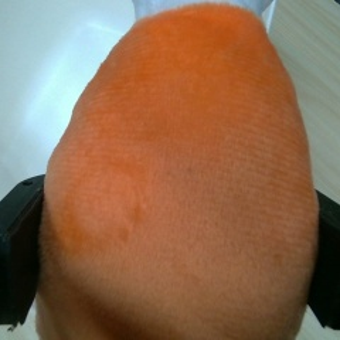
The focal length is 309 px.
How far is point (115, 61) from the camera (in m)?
0.080
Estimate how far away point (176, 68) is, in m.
0.073
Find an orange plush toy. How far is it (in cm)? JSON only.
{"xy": [184, 184], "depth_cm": 6.7}
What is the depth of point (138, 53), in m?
0.077
